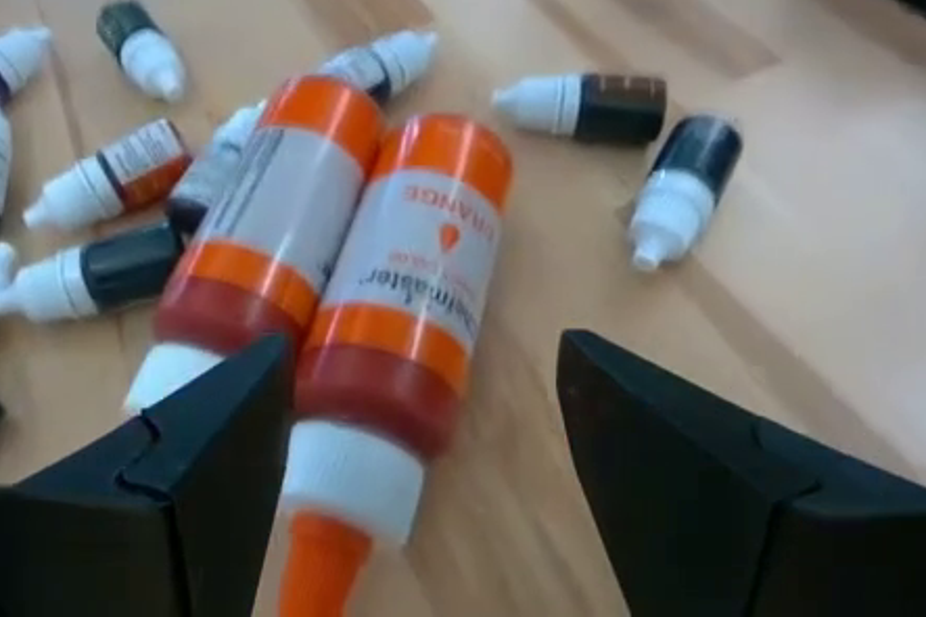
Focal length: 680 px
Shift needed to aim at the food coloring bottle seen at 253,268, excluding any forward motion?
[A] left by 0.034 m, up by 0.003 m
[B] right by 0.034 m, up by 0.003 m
A
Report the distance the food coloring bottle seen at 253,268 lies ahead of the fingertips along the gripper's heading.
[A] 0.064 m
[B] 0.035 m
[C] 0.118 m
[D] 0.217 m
B
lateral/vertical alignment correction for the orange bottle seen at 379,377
Left by 0.008 m, down by 0.010 m.
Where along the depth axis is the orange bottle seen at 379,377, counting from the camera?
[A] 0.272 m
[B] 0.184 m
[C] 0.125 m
C
